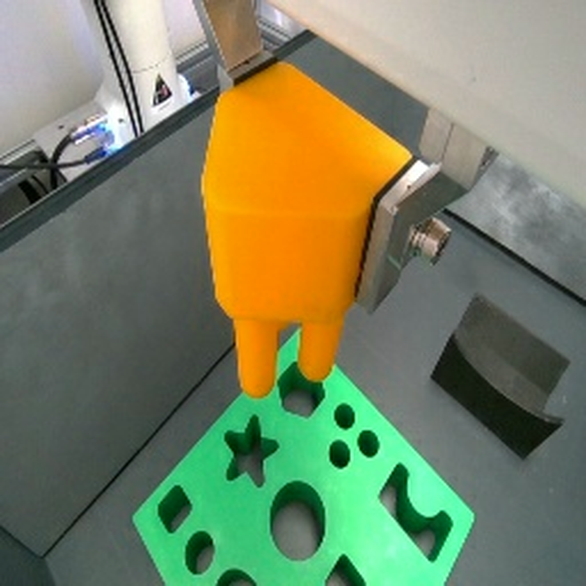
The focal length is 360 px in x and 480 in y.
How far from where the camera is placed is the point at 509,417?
1.288 feet

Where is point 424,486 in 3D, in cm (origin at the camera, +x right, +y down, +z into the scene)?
(13.5, 14.0, 34.8)

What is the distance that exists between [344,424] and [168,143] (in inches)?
12.76

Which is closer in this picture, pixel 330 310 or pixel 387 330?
pixel 330 310

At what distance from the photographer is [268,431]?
37.4cm

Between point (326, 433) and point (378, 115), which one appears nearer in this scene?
point (326, 433)

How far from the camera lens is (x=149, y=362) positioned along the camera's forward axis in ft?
1.363

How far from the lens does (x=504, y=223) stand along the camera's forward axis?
55.2cm

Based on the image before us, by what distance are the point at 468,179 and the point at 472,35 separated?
0.037m

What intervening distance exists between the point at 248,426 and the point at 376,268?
11.65 inches

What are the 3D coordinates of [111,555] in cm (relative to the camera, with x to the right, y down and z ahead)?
(-18.0, 20.0, 36.4)

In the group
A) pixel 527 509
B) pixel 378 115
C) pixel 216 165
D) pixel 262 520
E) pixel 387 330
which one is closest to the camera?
pixel 216 165

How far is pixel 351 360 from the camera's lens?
469 millimetres

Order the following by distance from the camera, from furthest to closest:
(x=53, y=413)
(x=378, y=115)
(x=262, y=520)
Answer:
(x=378, y=115), (x=53, y=413), (x=262, y=520)

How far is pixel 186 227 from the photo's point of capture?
43.8 cm

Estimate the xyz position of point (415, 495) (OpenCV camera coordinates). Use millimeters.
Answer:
(125, 145, 343)

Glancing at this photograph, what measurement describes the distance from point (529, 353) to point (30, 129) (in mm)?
917

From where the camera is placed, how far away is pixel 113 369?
392mm

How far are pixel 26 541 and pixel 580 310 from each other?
712 millimetres

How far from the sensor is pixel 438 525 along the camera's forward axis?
0.356 meters

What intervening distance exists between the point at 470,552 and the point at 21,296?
486mm

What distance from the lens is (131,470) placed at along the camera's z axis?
0.404m

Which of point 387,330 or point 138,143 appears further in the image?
point 387,330
